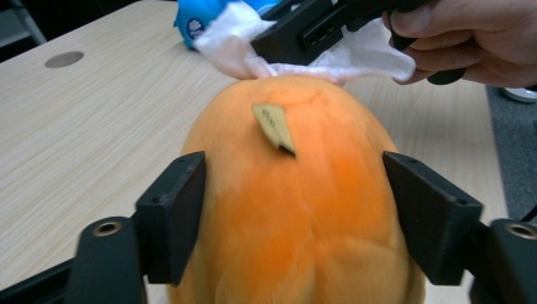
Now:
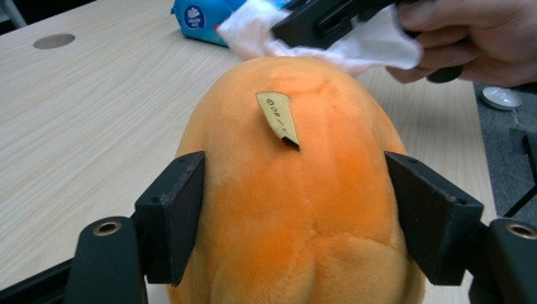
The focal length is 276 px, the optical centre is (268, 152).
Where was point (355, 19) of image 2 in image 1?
[344, 28]
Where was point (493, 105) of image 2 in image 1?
[514, 98]
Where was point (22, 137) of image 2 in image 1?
[32, 157]
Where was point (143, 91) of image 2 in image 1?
[147, 106]
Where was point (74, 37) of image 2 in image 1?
[83, 54]
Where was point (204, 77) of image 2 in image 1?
[206, 89]
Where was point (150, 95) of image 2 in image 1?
[153, 110]
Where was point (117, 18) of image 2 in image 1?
[123, 33]
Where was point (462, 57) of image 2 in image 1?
[465, 60]
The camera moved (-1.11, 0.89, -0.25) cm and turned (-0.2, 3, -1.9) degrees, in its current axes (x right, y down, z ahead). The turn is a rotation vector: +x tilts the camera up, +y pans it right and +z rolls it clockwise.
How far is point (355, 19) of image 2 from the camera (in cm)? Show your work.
In image 1: (344, 28)
Lens distortion: small
With the camera's turn undone = (344, 28) rotated by (0.2, -3, 1.9) degrees = (333, 31)
Shift in x = 333 − 355 = -22 px
Pixels from centre = 333 − 268 = 65 px
Depth = (focal length × move right − pixels from centre × move ahead) ÷ shift = (276 × (-1.11) − 65 × (-0.25)) ÷ (-22) = (-306.36 − (-16.25)) ÷ (-22) = -290.11 ÷ (-22) = 13.2 cm
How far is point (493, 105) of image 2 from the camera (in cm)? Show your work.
In image 1: (514, 98)
Lens distortion: small
With the camera's turn undone = (514, 98) rotated by (0.2, -3, 1.9) degrees = (491, 107)
Shift in x = 491 − 493 = -2 px, too small to triangulate
Depth ≈ 125.3 cm
